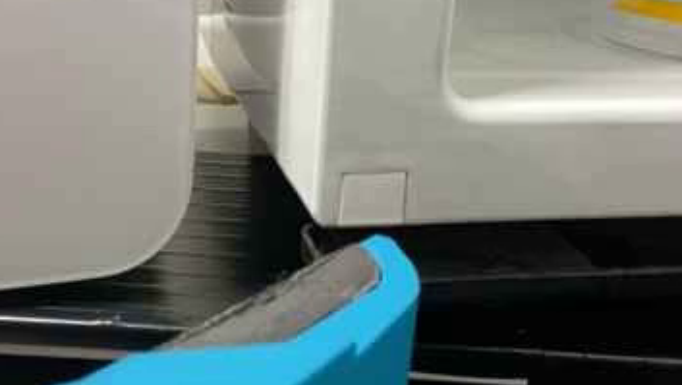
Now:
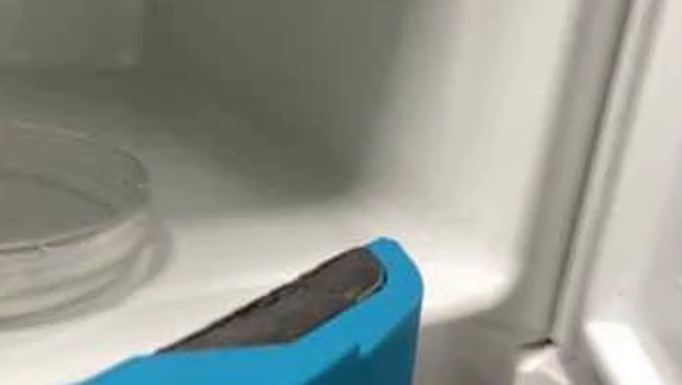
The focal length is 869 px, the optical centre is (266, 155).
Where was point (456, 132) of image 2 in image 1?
out of view
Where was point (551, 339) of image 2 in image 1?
out of view
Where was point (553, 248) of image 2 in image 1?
out of view
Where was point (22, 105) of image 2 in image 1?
out of view
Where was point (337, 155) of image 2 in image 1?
out of view
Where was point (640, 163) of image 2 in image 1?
out of view
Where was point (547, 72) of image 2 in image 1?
out of view
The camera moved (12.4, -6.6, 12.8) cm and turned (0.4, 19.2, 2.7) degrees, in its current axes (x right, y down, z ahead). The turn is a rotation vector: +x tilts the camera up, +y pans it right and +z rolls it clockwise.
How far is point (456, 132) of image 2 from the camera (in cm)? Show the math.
Same point in image 1: out of view, so can't triangulate
Estimated depth ≈ 24.8 cm
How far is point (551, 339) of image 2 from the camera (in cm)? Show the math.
Same point in image 1: out of view, so can't triangulate
Estimated depth ≈ 23.7 cm
